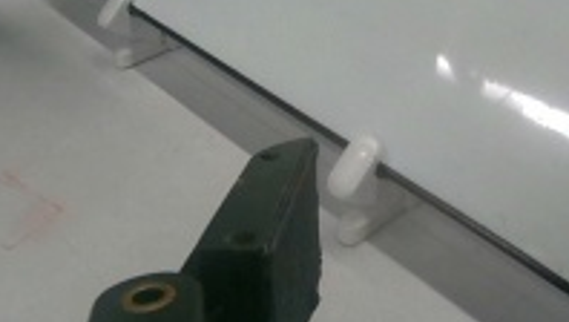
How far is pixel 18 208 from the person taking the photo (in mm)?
265

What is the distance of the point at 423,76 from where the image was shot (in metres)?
0.20

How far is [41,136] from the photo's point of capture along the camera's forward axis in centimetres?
29.8

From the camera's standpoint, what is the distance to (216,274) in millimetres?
75

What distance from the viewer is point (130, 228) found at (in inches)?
9.73

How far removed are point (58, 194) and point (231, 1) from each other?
0.342ft

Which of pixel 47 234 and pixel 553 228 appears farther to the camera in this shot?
pixel 47 234

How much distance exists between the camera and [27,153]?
290 millimetres

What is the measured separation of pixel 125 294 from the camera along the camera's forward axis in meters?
0.07

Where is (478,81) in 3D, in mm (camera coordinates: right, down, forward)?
(61, -25, 191)

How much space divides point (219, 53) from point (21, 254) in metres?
0.11

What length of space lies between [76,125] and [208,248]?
0.24 metres

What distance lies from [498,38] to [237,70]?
0.11 metres

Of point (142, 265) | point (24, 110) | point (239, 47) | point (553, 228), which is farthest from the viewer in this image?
point (24, 110)

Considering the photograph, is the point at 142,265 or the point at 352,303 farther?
the point at 142,265

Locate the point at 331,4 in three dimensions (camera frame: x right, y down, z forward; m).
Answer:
(0.018, -0.059, 0.237)

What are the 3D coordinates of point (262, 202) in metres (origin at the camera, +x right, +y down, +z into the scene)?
(-0.003, 0.006, 0.085)

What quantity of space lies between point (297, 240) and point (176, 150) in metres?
0.20

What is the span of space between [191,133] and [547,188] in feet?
0.54

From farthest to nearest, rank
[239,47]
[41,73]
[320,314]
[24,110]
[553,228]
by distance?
1. [41,73]
2. [24,110]
3. [239,47]
4. [320,314]
5. [553,228]

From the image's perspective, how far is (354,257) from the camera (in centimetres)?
21.9

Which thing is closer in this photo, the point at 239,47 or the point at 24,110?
the point at 239,47

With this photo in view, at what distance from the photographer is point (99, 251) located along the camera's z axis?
0.24 metres
